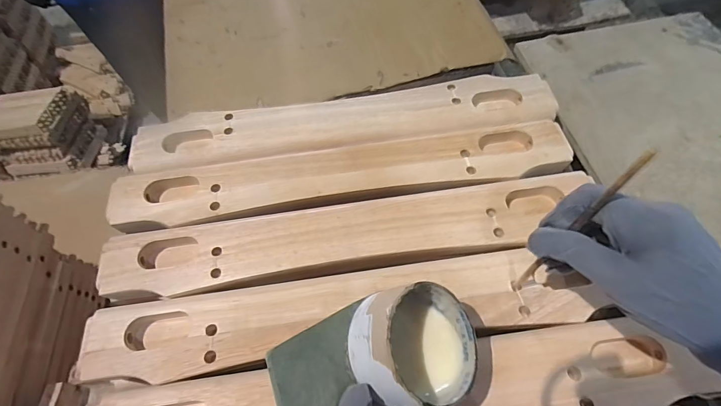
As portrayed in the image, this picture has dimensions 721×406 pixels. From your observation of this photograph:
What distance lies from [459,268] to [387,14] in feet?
2.190

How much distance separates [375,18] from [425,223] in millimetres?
612

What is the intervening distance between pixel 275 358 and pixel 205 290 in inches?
5.54

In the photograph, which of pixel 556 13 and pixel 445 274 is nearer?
pixel 445 274

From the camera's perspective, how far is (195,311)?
13.23 inches

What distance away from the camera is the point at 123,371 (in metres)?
0.311

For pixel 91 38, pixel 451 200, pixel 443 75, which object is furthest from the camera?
pixel 91 38

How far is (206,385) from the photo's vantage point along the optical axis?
30.5 cm

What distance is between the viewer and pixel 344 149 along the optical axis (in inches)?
16.52

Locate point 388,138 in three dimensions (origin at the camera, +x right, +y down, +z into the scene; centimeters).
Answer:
(3.0, -7.3, 42.9)

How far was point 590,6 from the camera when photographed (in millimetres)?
1045

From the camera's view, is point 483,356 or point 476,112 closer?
point 483,356

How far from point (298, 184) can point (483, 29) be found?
60.1 centimetres

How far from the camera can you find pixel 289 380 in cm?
23.7

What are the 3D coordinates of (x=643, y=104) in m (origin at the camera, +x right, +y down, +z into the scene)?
(0.358, -0.125, 0.500)

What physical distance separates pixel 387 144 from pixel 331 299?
7.14 inches

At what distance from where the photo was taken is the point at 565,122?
0.490m

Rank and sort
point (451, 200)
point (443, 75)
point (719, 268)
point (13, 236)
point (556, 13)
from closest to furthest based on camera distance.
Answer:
point (719, 268), point (451, 200), point (13, 236), point (443, 75), point (556, 13)

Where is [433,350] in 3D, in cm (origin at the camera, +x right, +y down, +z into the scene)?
(5.3, 10.9, 28.3)

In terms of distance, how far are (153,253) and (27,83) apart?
2.148 m

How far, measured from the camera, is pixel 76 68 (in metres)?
1.928

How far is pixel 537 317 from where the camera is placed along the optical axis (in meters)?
0.327

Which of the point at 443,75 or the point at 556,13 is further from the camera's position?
the point at 556,13
